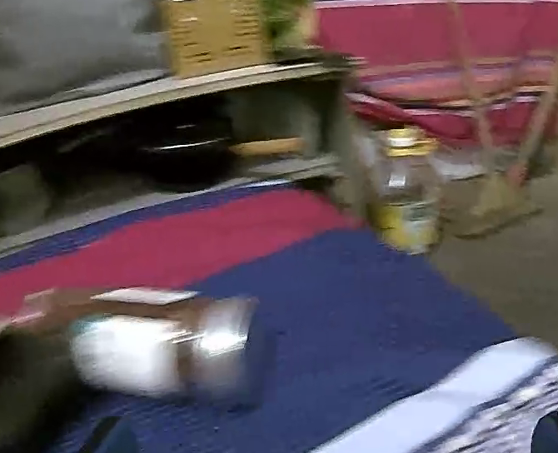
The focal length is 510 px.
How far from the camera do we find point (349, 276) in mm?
351

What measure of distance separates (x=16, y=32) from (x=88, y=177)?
12.87 inches

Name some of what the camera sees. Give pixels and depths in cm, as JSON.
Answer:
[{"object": "cloth-covered table", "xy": [373, 317], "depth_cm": 31.0}, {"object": "metal-lidded jar", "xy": [173, 346], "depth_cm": 25.0}]

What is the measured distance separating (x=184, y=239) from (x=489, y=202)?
118.5 centimetres

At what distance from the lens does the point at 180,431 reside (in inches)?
10.11

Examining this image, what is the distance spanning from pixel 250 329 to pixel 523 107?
1.511 metres

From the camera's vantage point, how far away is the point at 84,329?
26.9 cm

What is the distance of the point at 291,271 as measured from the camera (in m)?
0.364

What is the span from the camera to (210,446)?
24.6 centimetres

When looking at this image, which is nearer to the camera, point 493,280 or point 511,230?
point 493,280

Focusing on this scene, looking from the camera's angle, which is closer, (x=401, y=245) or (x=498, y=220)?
(x=401, y=245)

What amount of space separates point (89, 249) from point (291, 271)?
0.182 metres

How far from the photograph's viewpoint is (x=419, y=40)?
4.299 ft

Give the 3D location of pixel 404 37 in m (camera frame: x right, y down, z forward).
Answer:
(0.325, -0.518, 1.298)

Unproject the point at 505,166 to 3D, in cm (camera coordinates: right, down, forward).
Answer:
(70.0, -20.2, 149.9)

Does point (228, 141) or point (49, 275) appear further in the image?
point (228, 141)

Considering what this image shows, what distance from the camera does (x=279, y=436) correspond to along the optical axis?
0.245 m

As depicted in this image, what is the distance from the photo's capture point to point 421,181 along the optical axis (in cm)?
120.6
